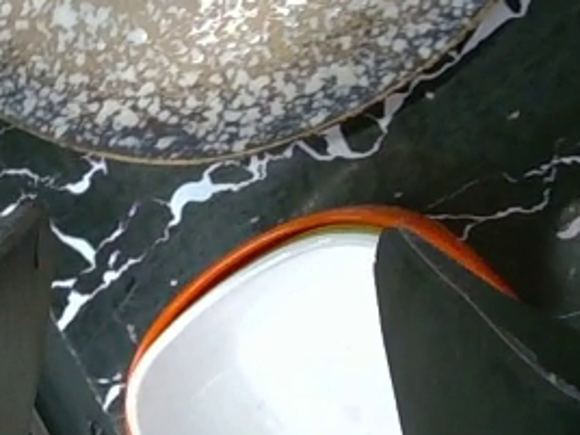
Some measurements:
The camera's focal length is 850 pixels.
**More than 0.6 m between the camera and pixel x=451, y=9? Write 1 for yes and 0 for no.**
0

**More than 0.1 m between the camera and pixel x=133, y=128? Write 1 for yes and 0 for no.**
1

**More than 0.27 m between the camera and pixel x=371, y=336? Write 1 for yes and 0 for no.**
0

**More than 0.1 m between the camera and pixel x=420, y=208? Write 1 for yes and 0 for no.**
1

**More than 0.5 m between the camera and pixel x=226, y=345? Write 1 for yes and 0 for no.**
0

**More than 0.4 m between the camera and pixel x=273, y=159? Write 1 for yes and 0 for no.**
0

**Camera distance of pixel x=349, y=301, in metres?**
roughly 0.203 m

**In three-dimensional space, how far apart are pixel x=371, y=336 and pixel x=133, y=128, in metres?**
roughly 0.116 m

